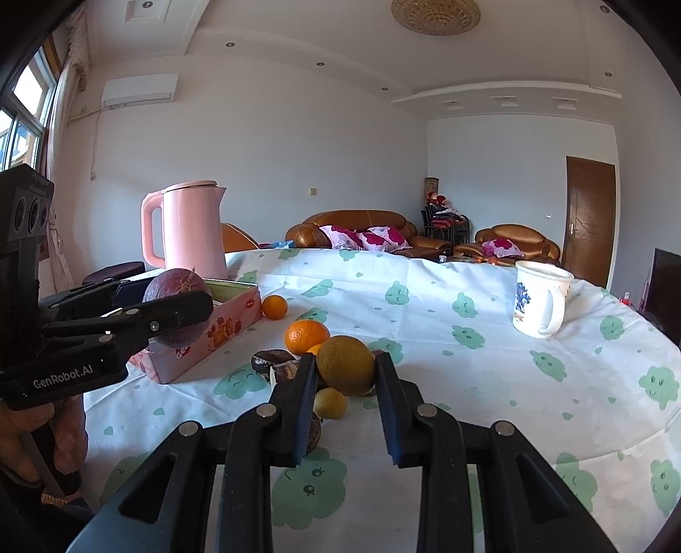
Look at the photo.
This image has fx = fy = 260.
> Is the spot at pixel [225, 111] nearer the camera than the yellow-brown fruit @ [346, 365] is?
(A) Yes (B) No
B
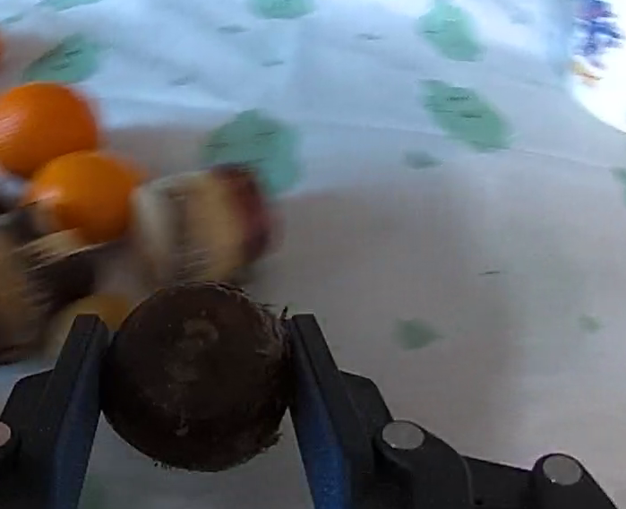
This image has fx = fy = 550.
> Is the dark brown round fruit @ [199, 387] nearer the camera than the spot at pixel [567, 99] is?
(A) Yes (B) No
A
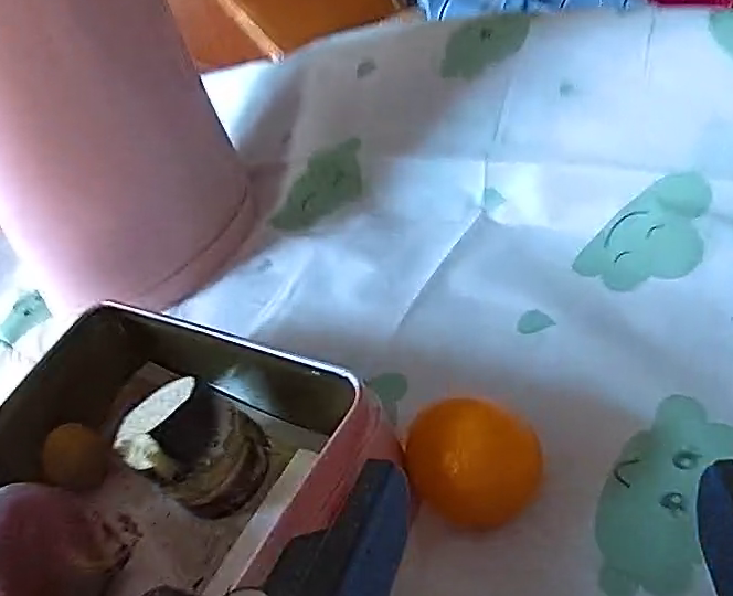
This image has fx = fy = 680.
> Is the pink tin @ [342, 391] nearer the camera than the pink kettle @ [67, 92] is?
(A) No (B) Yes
B
